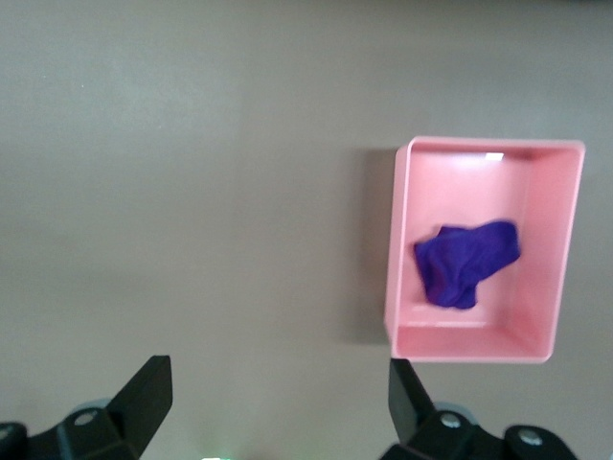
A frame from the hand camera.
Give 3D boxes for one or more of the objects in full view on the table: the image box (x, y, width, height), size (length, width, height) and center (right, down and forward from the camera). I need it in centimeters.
- pink plastic bin: [385, 137, 200, 226], [32.6, 24.8, 9.2], [25.0, 2.9, 56.9] cm

